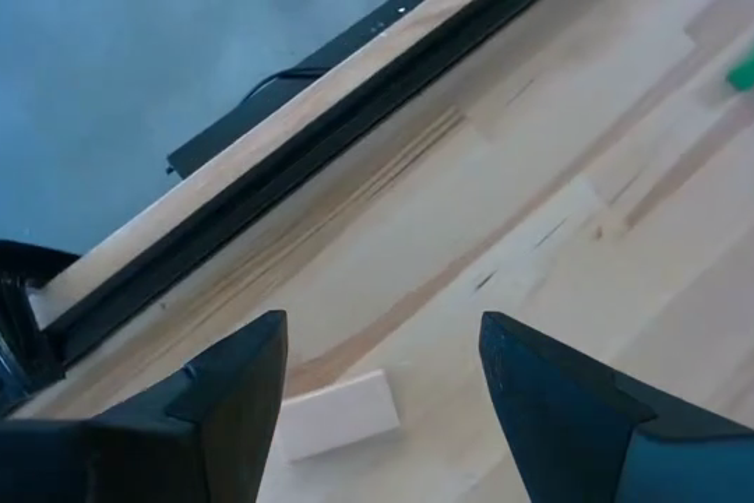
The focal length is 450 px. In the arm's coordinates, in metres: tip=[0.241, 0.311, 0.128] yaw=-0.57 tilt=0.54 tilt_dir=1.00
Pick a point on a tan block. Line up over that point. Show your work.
Tan block: pixel (337, 414)
Where the gripper would land: (369, 340)
Offset right in the picture ≈ -0.017 m
Offset up in the picture ≈ -0.037 m
Picture right, in the arm's axes = (cos(yaw), sin(yaw)) = (cos(-0.57), sin(-0.57)) = (0.842, -0.540)
Picture up, in the arm's axes = (-sin(yaw), cos(yaw)) = (0.540, 0.842)
Move = offset right · picture right + offset up · picture up = -0.017 · (0.842, -0.540) + (-0.037) · (0.540, 0.842) = (-0.034, -0.022) m
Goal = tip + move = (0.241, 0.311) + (-0.034, -0.022) = (0.207, 0.289) m
Distance to move = √((-0.034)² + (-0.022)²) = 0.040 m
Already lined up (within 0.02 m)? 0.040 ≥ 0.02, so no
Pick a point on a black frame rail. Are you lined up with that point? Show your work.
Black frame rail: pixel (252, 183)
Where the gripper would land: (369, 340)
Offset right in the picture ≈ -0.064 m
Offset up in the picture ≈ 0.083 m
Picture right, in the arm's axes = (cos(yaw), sin(yaw)) = (cos(-0.57), sin(-0.57)) = (0.842, -0.540)
Picture up, in the arm's axes = (-sin(yaw), cos(yaw)) = (0.540, 0.842)
Move = offset right · picture right + offset up · picture up = -0.064 · (0.842, -0.540) + 0.083 · (0.540, 0.842) = (-0.009, 0.104) m
Goal = tip + move = (0.241, 0.311) + (-0.009, 0.104) = (0.232, 0.415) m
Distance to move = √((-0.009)² + 0.104²) = 0.104 m
Lined up (within 0.02 m)? 0.104 ≥ 0.02, so no
